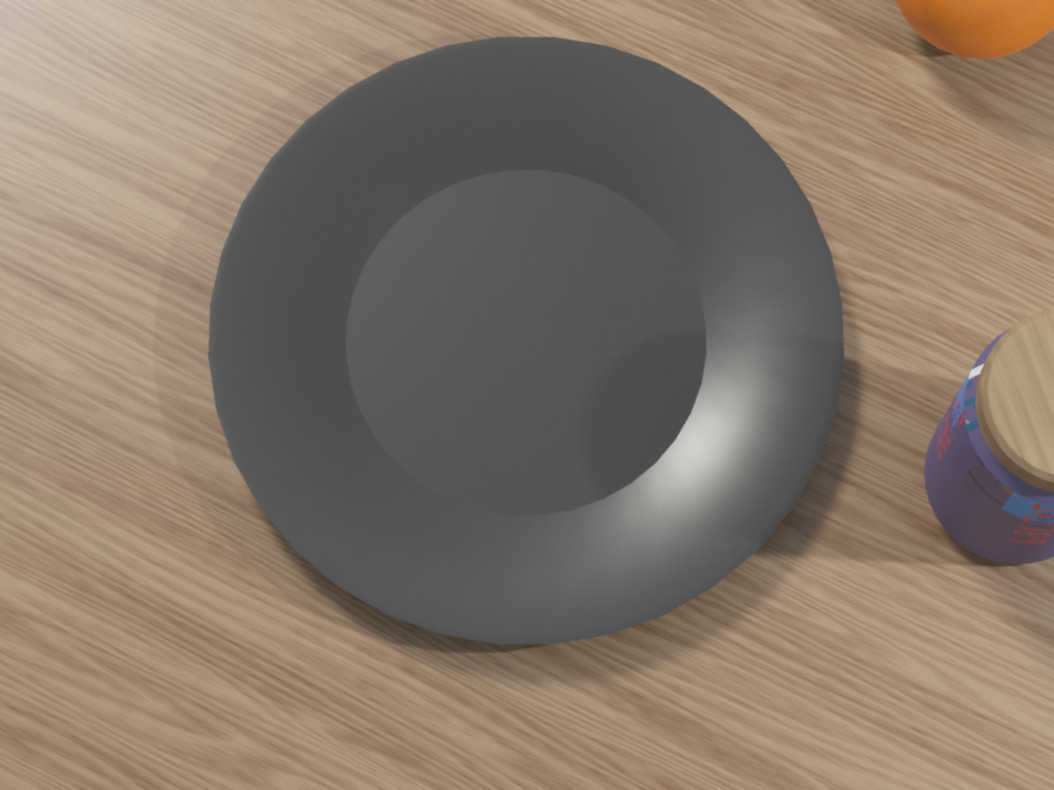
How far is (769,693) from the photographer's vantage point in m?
0.94

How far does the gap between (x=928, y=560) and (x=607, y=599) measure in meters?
0.12

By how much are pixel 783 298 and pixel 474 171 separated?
0.408ft

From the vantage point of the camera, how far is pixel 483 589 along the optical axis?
3.089 feet

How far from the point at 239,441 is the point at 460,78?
16.1cm

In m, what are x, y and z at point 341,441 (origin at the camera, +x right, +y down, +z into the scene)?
(-0.067, 0.017, 0.960)

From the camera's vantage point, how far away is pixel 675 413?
96.7 centimetres

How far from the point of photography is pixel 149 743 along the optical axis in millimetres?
939

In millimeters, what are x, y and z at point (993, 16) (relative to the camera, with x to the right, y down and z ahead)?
(168, -136, 958)

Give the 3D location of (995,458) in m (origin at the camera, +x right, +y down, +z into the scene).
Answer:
(0.152, 0.021, 0.864)

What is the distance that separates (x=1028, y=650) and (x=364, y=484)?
0.24m

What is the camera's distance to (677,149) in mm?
987

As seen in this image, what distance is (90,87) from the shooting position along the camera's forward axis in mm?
1005

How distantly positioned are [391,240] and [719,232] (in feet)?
0.40

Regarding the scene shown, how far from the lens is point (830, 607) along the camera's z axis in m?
0.95

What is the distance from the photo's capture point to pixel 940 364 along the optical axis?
0.98 metres

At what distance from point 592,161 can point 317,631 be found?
202 millimetres

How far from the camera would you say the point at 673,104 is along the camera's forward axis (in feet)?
3.24
